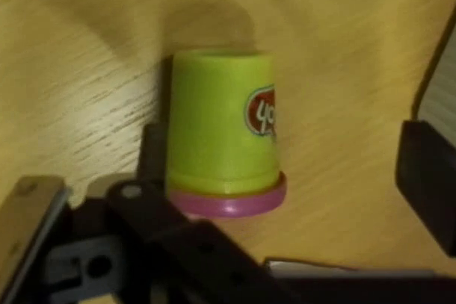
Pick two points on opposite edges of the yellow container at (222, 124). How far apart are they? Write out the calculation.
Real span ≈ 5.7 cm
Opposite edges: (225, 50), (225, 218)
Apparent span = 218 - 50 = 168 px
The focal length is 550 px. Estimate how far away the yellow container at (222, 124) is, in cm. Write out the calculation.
Distance from the camera = focal length * real span / apparent span = 550 * 5.7 / 168 = 18.7 cm
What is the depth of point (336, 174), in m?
0.253
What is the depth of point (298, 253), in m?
0.262
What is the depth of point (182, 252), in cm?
8.9
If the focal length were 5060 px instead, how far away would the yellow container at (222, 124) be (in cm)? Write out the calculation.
Distance from the camera = focal length * real span / apparent span = 5060 * 5.7 / 168 = 171.7 cm
